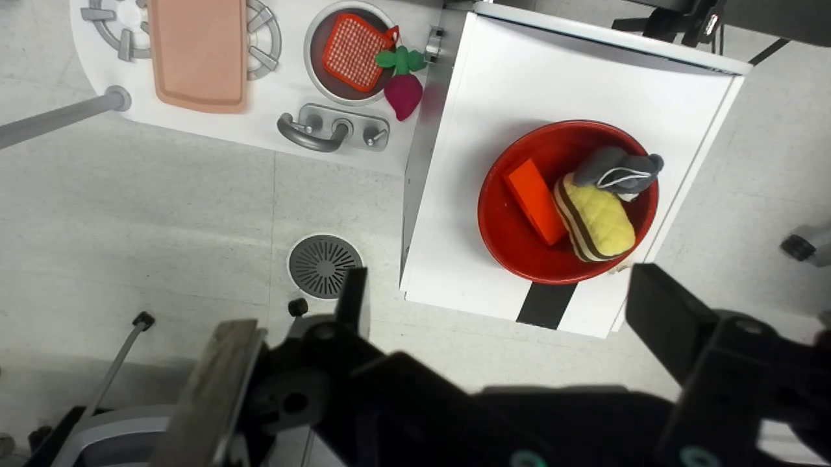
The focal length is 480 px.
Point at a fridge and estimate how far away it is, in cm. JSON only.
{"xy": [448, 242], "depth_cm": 50.8}
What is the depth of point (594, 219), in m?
0.43
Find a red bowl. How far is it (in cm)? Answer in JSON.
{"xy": [509, 236], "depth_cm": 48.8}
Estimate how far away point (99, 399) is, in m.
1.33
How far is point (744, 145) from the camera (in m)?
1.35
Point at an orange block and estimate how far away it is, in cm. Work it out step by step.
Position in the image: (535, 201)
Edge pixels: (522, 212), (551, 195)
Span in pixels = sqrt((551 - 522)**2 + (212 - 195)**2) = 34 px
Actual span ~ 3.3 cm
Depth = focal length * actual span / span in pixels = 480 * 3.3 / 34 = 46.6 cm
